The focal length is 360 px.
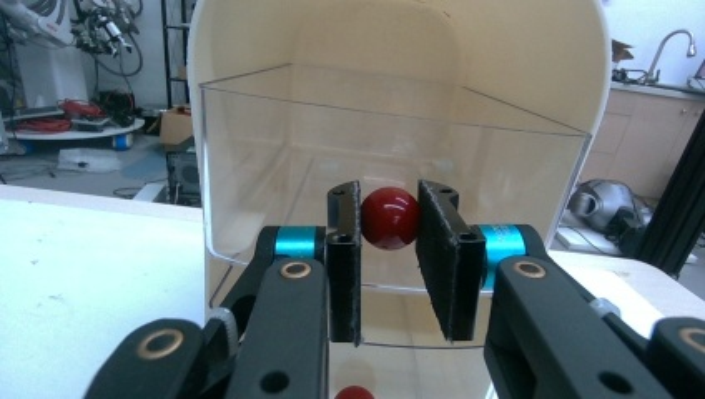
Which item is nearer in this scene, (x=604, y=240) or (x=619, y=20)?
(x=604, y=240)

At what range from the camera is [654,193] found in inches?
103.18

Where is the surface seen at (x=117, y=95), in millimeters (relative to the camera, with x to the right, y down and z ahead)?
(-1809, -797, 2764)

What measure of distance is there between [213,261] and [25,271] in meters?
0.22

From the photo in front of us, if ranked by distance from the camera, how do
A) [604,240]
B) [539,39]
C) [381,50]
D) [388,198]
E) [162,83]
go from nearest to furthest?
[388,198], [539,39], [381,50], [604,240], [162,83]

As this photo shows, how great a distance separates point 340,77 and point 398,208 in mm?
172

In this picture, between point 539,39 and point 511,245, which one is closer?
point 511,245

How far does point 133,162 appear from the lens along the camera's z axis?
2.35m

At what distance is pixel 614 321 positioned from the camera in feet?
0.20

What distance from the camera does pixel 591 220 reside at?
194.8 centimetres

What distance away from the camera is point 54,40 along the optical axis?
7.237 ft

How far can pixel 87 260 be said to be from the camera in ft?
0.91

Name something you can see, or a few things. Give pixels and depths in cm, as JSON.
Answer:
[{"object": "knob", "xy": [389, 218], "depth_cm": 9.7}]

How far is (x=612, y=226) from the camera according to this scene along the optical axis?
1891mm

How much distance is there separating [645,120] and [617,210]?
3.268 feet

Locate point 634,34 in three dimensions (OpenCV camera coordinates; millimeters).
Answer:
(2016, -1179, 2563)

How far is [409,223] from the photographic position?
0.324 ft

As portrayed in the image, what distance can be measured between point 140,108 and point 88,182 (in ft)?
3.62
